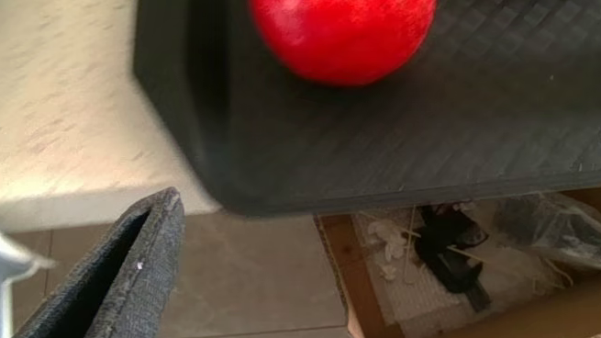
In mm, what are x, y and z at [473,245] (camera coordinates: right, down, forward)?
(315, 138, 1049)

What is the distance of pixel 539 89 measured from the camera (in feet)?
0.889

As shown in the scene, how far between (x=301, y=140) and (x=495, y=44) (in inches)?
4.13

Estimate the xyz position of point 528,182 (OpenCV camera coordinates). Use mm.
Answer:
(99, 6, 250)

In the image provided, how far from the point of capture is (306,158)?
280 mm

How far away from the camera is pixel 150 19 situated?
328 mm

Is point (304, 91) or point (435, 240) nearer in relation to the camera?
point (304, 91)

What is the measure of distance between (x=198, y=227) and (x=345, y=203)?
100.7 cm

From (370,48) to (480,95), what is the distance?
0.207 feet

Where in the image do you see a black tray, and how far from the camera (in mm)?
(541, 139), 260 mm

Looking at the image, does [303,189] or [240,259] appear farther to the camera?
[240,259]

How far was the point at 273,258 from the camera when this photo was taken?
3.902 ft

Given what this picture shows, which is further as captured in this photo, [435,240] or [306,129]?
[435,240]

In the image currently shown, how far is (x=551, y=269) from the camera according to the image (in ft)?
3.311

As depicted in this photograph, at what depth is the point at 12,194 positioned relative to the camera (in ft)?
1.045

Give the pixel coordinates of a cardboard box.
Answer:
[486, 323]

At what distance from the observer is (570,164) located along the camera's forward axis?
0.825ft

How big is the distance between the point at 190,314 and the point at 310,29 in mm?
1006

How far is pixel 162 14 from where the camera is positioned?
32.8cm
